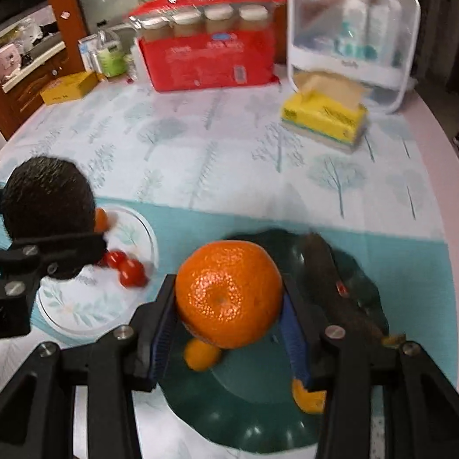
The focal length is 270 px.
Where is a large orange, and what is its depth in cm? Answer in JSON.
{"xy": [230, 284], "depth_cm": 9.5}
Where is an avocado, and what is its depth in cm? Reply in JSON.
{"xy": [47, 197], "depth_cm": 11.2}
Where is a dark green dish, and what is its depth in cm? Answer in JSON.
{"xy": [240, 404], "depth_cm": 20.9}
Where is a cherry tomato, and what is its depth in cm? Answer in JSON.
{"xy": [133, 276], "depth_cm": 28.8}
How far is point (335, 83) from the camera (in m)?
0.372
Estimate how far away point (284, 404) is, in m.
0.205
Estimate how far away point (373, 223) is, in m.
0.325
